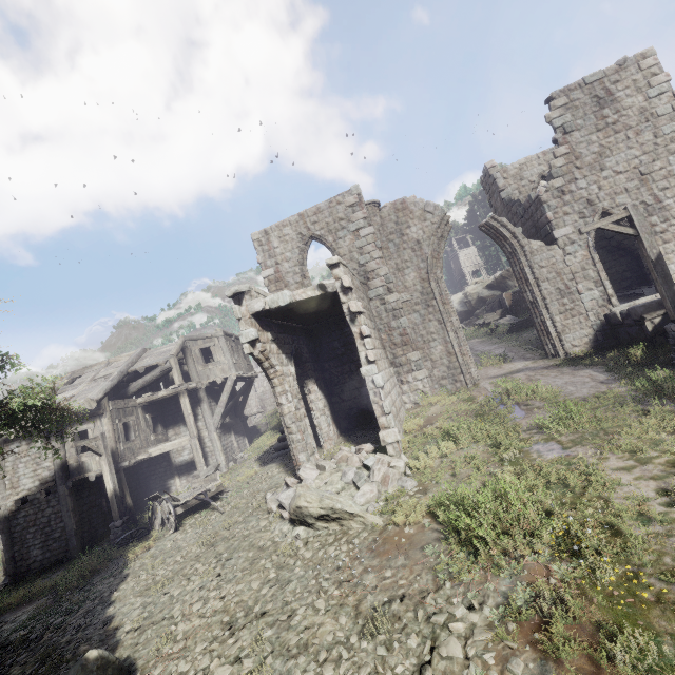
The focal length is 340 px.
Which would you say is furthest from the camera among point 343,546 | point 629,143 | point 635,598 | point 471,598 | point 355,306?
point 629,143

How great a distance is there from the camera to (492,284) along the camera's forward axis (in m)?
44.8

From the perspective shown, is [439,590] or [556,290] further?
[556,290]

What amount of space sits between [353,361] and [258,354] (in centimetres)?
600

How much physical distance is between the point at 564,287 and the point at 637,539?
40.6 feet

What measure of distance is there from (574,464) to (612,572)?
2.53 metres

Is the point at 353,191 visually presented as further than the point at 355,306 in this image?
Yes

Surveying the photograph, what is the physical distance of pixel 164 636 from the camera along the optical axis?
596 centimetres

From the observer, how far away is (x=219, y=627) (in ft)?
18.9

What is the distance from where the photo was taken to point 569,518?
520 centimetres

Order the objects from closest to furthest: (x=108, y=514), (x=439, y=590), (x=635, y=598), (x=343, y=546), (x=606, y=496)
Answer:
(x=635, y=598) < (x=439, y=590) < (x=606, y=496) < (x=343, y=546) < (x=108, y=514)

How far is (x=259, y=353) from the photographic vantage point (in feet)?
35.9

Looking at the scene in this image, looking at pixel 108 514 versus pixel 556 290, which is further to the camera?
pixel 108 514

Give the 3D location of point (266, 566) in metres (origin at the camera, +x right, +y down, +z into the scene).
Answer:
(-1.47, 4.73, 6.96)

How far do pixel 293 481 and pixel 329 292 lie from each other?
6.13 metres

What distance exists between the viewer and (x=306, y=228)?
16.8 meters

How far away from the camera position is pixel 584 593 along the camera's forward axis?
160 inches

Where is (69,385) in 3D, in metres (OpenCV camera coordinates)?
(-14.80, 2.65, 18.61)

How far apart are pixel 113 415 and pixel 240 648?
14067 mm

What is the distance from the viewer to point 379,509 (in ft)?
24.8

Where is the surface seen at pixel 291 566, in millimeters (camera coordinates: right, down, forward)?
(-911, 4556, 6703)

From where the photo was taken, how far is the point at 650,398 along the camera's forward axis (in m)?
8.03

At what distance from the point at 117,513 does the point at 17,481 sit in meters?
5.43
